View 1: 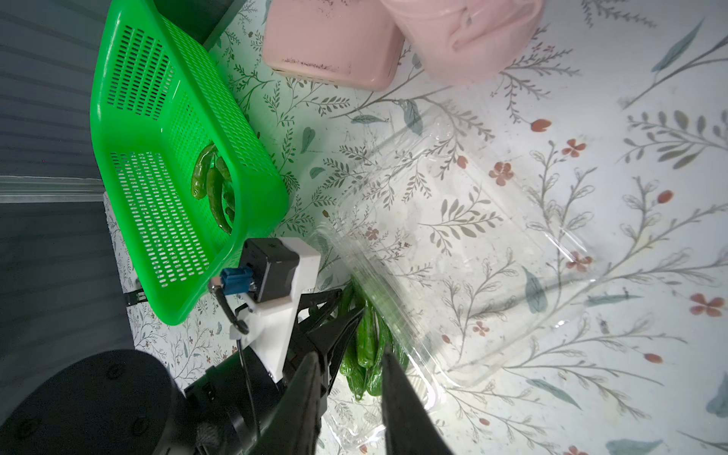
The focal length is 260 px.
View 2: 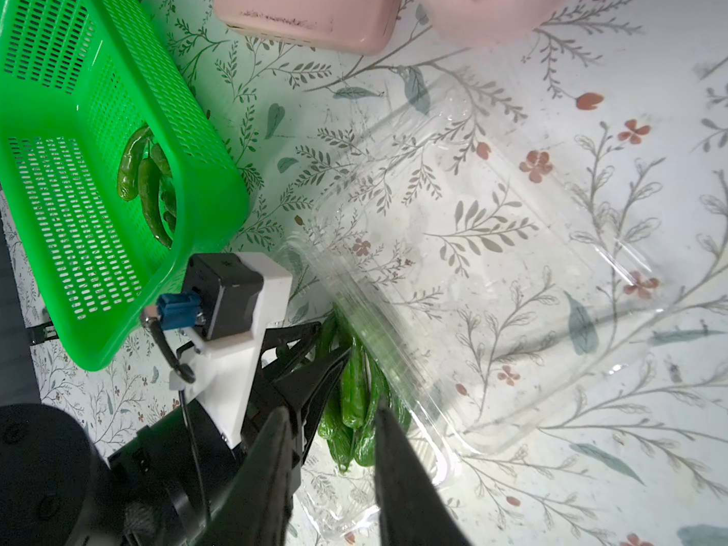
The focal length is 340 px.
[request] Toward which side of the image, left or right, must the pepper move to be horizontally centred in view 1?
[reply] right
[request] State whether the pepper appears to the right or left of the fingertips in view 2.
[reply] left
